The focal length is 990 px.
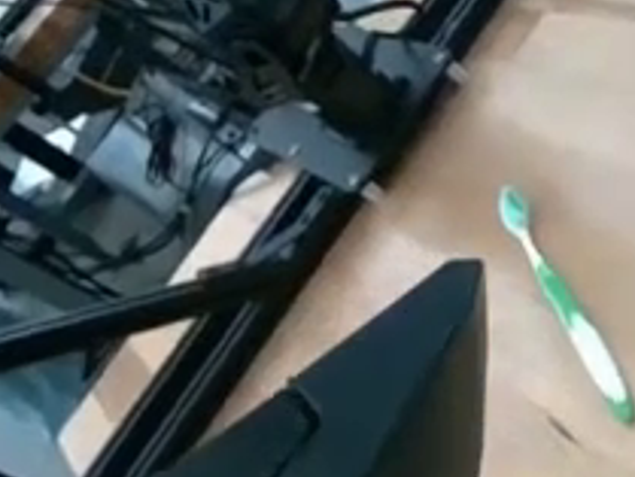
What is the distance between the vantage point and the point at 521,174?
2.002 feet

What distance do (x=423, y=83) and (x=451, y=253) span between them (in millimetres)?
155

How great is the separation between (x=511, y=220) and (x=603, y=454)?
168 millimetres

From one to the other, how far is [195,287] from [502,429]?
0.270m

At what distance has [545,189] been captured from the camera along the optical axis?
1.919 ft

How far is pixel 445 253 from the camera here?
0.628 metres

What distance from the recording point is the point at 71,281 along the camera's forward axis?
2.023 m

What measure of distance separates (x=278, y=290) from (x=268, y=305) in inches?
0.49

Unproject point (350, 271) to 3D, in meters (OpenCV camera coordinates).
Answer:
(0.026, 0.022, 0.699)

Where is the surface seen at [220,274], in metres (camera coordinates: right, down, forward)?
(-0.061, 0.023, 0.712)

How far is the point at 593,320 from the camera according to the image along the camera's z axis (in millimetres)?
503

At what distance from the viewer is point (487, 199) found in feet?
2.049

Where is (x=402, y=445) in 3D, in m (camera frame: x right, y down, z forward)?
(0.006, 0.014, 0.069)

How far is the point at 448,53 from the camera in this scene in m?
0.711

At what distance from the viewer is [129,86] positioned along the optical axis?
10.264ft

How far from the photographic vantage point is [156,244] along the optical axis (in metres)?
2.504

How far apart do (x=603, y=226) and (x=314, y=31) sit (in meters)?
0.260
